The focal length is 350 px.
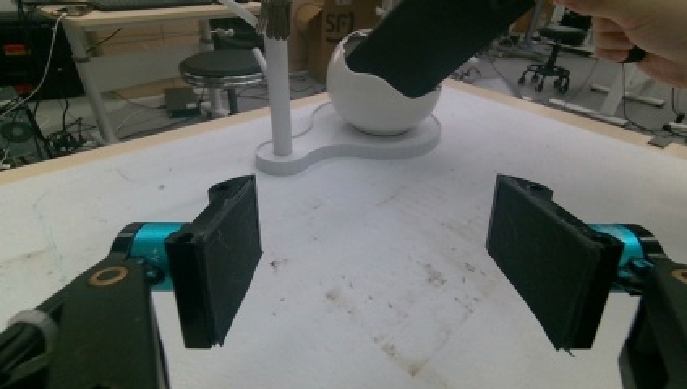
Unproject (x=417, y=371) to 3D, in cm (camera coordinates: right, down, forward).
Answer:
(4.1, 9.9, 19.5)

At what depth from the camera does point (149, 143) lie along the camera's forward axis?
410 millimetres

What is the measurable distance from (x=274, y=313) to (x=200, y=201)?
5.76 inches

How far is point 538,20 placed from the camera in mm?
3649

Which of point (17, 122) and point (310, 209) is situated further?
point (17, 122)

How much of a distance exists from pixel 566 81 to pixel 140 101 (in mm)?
3197

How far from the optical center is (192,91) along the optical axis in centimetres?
221.7

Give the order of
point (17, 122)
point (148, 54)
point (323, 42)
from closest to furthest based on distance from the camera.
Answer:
1. point (17, 122)
2. point (148, 54)
3. point (323, 42)

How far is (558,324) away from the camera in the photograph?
78 millimetres

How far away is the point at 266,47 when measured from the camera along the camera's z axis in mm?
312

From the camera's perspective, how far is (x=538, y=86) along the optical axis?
285.7 centimetres

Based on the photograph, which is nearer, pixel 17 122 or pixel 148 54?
pixel 17 122

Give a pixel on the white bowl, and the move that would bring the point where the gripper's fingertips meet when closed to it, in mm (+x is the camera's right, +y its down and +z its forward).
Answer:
(381,101), offset (30, -106, 256)

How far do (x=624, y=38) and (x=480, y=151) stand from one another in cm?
17.0

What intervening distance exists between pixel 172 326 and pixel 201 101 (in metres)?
2.14

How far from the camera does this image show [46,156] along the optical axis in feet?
4.38

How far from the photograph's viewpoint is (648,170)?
408 mm

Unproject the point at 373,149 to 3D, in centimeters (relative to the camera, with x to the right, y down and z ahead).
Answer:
(3.3, -5.0, 39.4)
